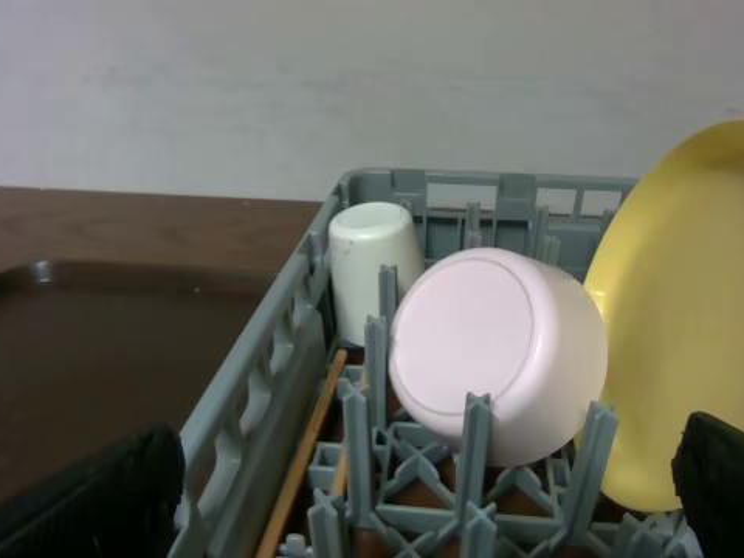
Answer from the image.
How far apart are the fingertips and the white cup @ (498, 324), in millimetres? ~150 millimetres
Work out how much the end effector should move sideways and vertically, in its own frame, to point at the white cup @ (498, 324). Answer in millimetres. 36 millimetres right, 49 millimetres down
